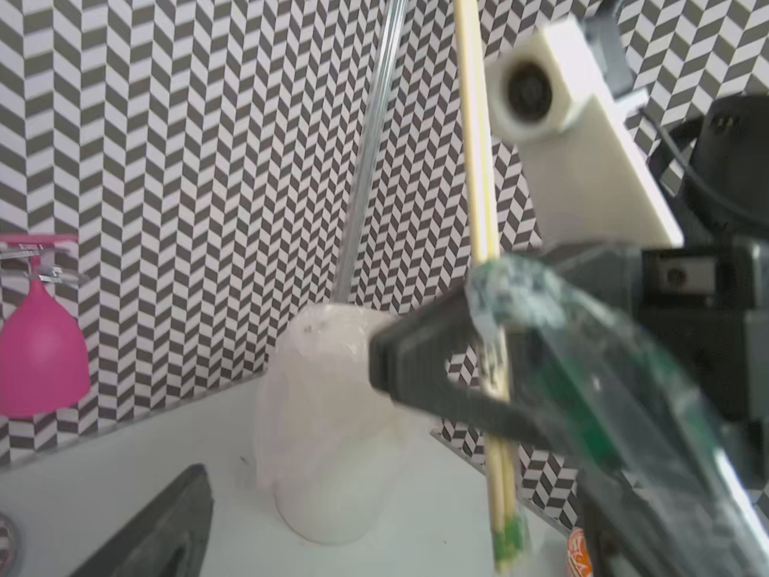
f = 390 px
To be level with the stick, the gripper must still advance 11 mm.
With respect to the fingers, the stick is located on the right.
